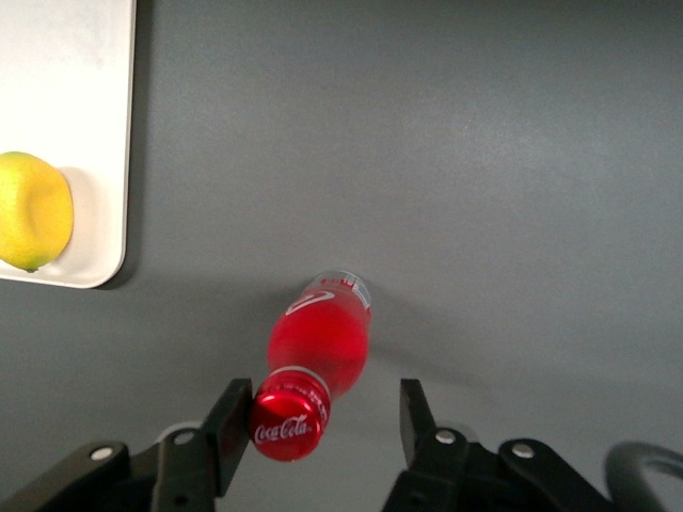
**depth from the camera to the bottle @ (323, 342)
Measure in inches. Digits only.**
6.6

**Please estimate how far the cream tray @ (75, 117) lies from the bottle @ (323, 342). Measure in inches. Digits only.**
10.8

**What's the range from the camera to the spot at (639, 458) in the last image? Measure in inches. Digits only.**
12.4

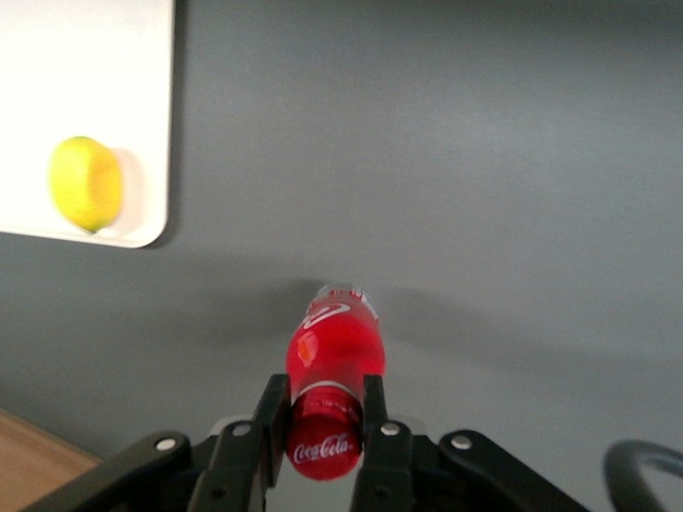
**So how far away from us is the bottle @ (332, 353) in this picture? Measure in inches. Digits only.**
7.1

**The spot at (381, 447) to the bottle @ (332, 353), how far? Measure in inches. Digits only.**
3.2

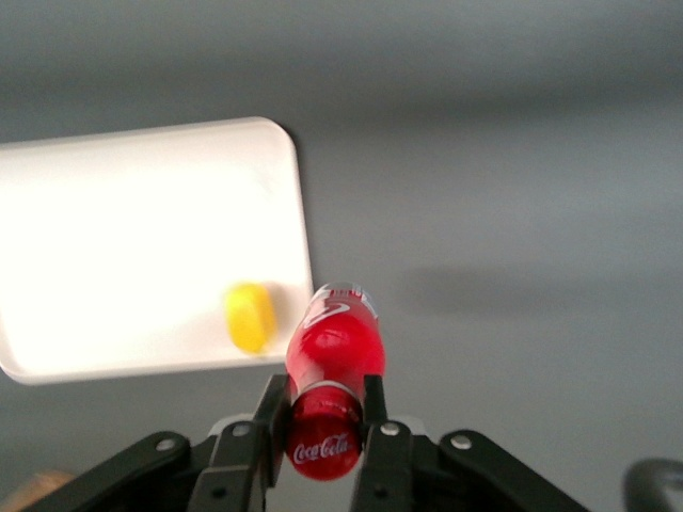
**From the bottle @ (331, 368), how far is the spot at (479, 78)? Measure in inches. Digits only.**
14.0

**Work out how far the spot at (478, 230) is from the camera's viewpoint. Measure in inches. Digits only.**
17.4

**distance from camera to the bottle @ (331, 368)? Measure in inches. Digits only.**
7.3

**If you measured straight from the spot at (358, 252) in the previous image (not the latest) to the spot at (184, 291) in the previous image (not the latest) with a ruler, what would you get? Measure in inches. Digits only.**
6.9

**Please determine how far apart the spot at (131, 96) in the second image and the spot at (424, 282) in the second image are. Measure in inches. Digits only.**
12.5

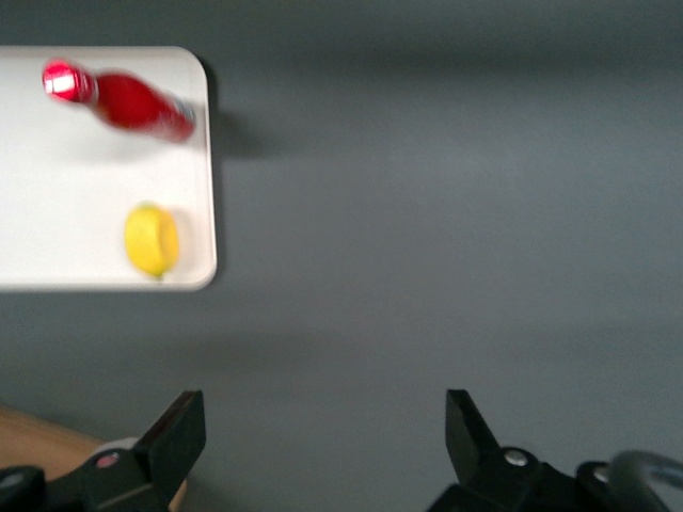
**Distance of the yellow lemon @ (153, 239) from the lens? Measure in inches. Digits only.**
17.1

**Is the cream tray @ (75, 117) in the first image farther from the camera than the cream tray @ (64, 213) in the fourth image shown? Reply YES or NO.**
NO.

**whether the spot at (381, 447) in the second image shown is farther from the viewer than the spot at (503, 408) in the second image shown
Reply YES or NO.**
NO.

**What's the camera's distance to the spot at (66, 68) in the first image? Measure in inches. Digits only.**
11.9

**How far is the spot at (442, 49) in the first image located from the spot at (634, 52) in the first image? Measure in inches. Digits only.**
5.3

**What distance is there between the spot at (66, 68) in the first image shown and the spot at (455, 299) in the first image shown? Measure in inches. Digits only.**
13.2

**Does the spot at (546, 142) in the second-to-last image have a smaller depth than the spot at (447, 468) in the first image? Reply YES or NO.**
NO.

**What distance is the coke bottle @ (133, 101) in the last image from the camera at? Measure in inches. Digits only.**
13.4

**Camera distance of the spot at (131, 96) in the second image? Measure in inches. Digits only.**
14.5

